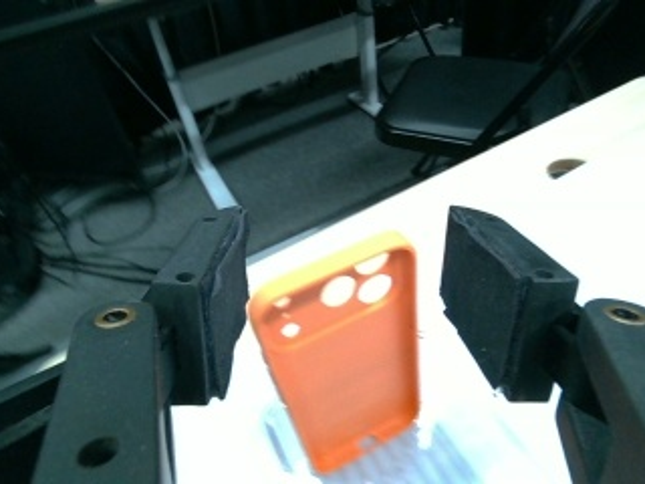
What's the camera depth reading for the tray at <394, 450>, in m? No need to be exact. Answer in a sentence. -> The camera sees the tray at <394, 450> at a depth of 0.3 m.
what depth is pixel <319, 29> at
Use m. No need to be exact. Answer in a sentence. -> In camera coordinates, pixel <319, 29> has a depth of 1.6 m.
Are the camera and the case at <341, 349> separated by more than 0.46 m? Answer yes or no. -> no
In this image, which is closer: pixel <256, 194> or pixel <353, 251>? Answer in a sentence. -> Checking pixel <256, 194> against pixel <353, 251>, the one with less depth is pixel <353, 251>.
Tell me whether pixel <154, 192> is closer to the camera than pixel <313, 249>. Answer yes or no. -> no
